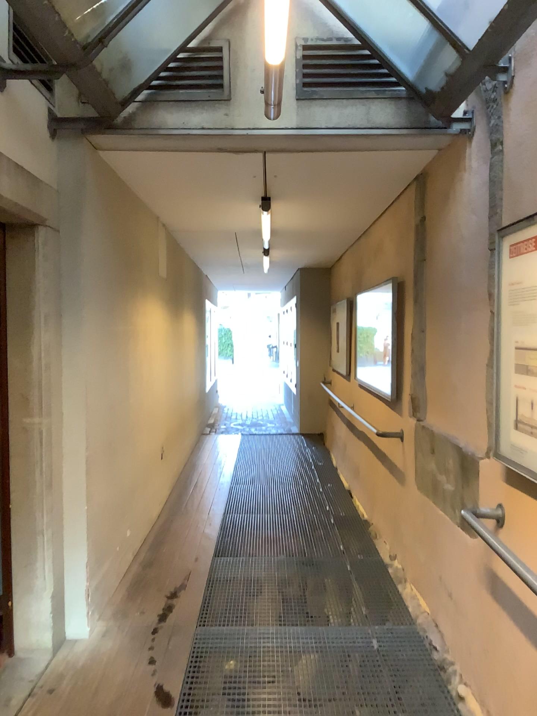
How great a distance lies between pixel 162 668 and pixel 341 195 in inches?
125

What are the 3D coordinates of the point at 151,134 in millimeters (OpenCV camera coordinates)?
(-598, -1119, 3020)

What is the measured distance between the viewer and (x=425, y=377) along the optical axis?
3.79 m

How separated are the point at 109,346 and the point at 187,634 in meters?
1.67

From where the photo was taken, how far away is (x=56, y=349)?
2959 millimetres

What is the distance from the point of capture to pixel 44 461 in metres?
2.94

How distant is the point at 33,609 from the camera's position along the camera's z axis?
292 cm

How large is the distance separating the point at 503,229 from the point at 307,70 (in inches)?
56.4

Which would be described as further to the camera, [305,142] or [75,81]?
[305,142]

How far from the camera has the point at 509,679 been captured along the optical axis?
2.16m

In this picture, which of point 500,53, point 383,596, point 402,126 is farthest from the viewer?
point 383,596

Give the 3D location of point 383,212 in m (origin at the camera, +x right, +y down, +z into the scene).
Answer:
(0.90, -1.13, 4.73)

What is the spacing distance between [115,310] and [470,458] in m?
2.20

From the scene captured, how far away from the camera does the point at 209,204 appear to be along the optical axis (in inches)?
179

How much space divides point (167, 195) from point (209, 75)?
1347 mm

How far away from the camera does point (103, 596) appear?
339 centimetres

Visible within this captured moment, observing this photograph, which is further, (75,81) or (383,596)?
(383,596)

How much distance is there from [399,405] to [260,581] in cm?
154

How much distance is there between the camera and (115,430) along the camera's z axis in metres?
3.65

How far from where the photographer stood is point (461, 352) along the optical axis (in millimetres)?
3006

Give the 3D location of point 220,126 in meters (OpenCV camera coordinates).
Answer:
(-0.24, -1.16, 3.01)

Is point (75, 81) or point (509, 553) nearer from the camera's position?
point (509, 553)

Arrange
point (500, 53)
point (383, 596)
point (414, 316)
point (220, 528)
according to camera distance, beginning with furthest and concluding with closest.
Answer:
point (220, 528) > point (414, 316) > point (383, 596) > point (500, 53)
